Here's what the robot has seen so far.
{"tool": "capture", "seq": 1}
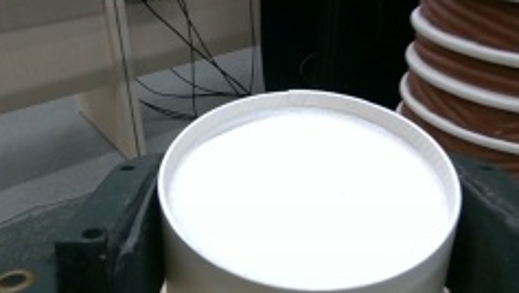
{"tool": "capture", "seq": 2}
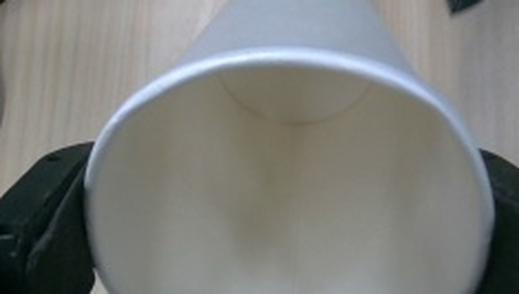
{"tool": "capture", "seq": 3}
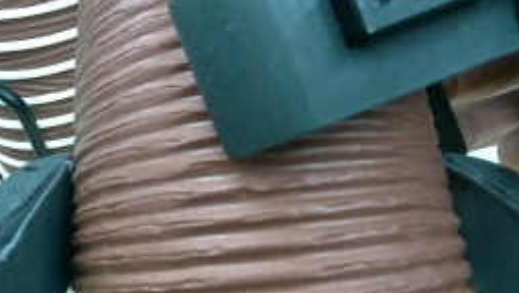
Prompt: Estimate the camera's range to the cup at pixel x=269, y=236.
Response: 0.06 m

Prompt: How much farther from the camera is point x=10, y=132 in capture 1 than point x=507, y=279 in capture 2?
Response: 1.76 m

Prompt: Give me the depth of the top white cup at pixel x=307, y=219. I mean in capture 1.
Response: 0.08 m

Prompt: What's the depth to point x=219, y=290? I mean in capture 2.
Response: 0.10 m

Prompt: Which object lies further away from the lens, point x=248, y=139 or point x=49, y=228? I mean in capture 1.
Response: point x=49, y=228

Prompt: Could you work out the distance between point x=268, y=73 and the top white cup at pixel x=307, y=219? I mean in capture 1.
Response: 1.47 m

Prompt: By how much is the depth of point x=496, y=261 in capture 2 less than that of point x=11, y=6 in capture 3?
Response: 0.09 m

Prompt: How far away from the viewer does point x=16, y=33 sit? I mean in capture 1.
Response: 1.27 m

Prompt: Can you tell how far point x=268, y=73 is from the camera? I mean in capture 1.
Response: 1.53 m

